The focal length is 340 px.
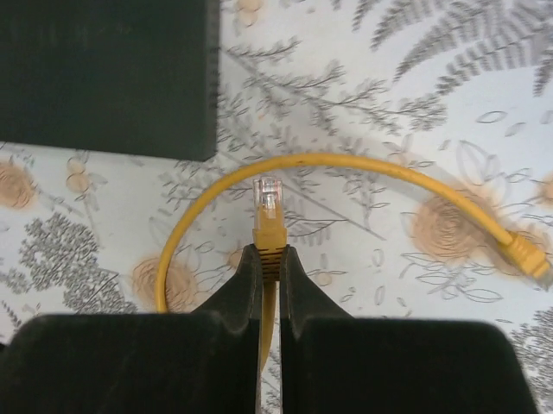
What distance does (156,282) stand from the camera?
205mm

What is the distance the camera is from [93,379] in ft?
0.100

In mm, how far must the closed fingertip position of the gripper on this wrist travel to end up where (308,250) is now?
48

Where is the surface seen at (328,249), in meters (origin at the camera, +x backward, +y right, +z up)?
(-0.192, 0.029, -0.022)

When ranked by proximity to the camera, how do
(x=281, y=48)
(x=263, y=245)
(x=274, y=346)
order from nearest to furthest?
(x=263, y=245)
(x=281, y=48)
(x=274, y=346)

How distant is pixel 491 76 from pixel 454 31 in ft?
0.091

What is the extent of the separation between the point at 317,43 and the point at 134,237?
146 mm

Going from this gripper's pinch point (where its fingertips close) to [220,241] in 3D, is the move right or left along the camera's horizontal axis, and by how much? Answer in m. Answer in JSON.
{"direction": "left", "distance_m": 0.031}

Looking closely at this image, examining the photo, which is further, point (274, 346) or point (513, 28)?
point (274, 346)

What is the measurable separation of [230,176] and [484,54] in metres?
0.135

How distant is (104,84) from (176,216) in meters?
0.076

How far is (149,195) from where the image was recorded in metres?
0.190

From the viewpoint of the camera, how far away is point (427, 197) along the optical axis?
0.179 m

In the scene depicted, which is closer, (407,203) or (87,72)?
(87,72)

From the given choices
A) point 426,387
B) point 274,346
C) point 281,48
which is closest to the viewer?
point 426,387

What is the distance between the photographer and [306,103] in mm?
169

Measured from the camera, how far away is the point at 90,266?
208 millimetres

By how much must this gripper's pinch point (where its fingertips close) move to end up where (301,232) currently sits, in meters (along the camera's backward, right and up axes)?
(-0.041, 0.015, 0.007)

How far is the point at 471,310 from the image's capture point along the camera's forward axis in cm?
19.7

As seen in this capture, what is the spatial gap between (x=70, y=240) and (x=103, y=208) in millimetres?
32

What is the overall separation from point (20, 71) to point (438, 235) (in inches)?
8.74

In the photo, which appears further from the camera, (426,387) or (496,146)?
(496,146)

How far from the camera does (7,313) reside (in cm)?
22.5

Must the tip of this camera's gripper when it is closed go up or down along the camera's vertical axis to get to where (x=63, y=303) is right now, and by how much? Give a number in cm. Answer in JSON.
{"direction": "down", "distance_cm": 4.1}

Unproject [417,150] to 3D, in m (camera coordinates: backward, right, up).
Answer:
(-0.172, 0.072, 0.031)

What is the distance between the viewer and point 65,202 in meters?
0.196

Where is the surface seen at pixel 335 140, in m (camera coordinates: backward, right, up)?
(-0.173, 0.030, 0.036)
